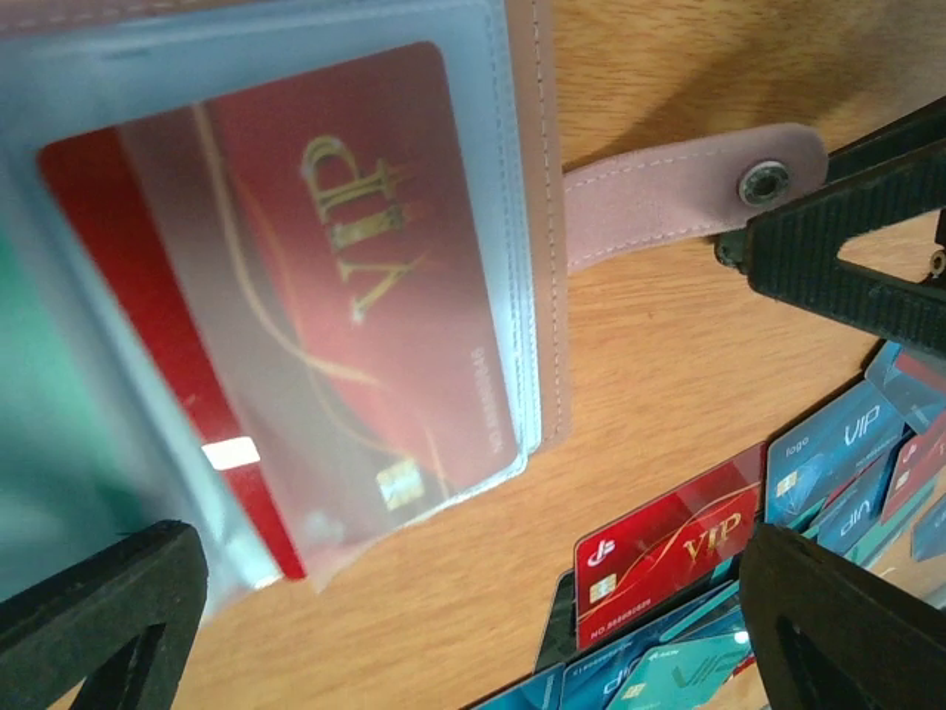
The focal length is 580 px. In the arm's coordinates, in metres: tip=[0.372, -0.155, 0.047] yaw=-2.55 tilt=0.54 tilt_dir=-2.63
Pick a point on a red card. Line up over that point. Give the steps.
Red card: at (652, 553)
Where the gripper would land: (407, 468)
Gap right in the picture ≈ 0.092 m
Gap up in the picture ≈ -0.081 m
Picture right, in the arm's axes = (cos(yaw), sin(yaw)) = (cos(-2.55), sin(-2.55)) = (-0.830, -0.558)
Picture up, in the arm's axes = (-sin(yaw), cos(yaw)) = (0.558, -0.830)
Move = gap right * picture right + gap up * picture up = 0.092 * (-0.830, -0.558) + (-0.081) * (0.558, -0.830) = (-0.122, 0.016) m
New position = tip + move = (0.372, -0.155) + (-0.122, 0.016) = (0.250, -0.139) m
Distance to move = sqrt((-0.122)^2 + 0.016^2) = 0.123 m
Lined up already (within 0.02 m)? 0.123 >= 0.02, so no
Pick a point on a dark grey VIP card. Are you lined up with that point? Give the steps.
Dark grey VIP card: at (556, 650)
Where the gripper would land: (407, 468)
Gap right in the picture ≈ 0.055 m
Gap up in the picture ≈ -0.110 m
Picture right, in the arm's axes = (cos(yaw), sin(yaw)) = (cos(-2.55), sin(-2.55)) = (-0.830, -0.558)
Picture up, in the arm's axes = (-sin(yaw), cos(yaw)) = (0.558, -0.830)
Move = gap right * picture right + gap up * picture up = 0.055 * (-0.830, -0.558) + (-0.110) * (0.558, -0.830) = (-0.107, 0.061) m
New position = tip + move = (0.372, -0.155) + (-0.107, 0.061) = (0.265, -0.094) m
Distance to move = sqrt((-0.107)^2 + 0.061^2) = 0.123 m
Lined up (within 0.02 m)? 0.123 >= 0.02, so no
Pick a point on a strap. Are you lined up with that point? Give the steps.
Strap: at (658, 195)
Where the gripper would land: (407, 468)
Gap right in the picture ≈ 0.065 m
Gap up in the picture ≈ 0.046 m
Picture right, in the arm's axes = (cos(yaw), sin(yaw)) = (cos(-2.55), sin(-2.55)) = (-0.830, -0.558)
Picture up, in the arm's axes = (-sin(yaw), cos(yaw)) = (0.558, -0.830)
Move = gap right * picture right + gap up * picture up = 0.065 * (-0.830, -0.558) + 0.046 * (0.558, -0.830) = (-0.028, -0.074) m
New position = tip + move = (0.372, -0.155) + (-0.028, -0.074) = (0.344, -0.229) m
Distance to move = sqrt((-0.028)^2 + (-0.074)^2) = 0.079 m
Lined up (within 0.02 m)? 0.079 >= 0.02, so no
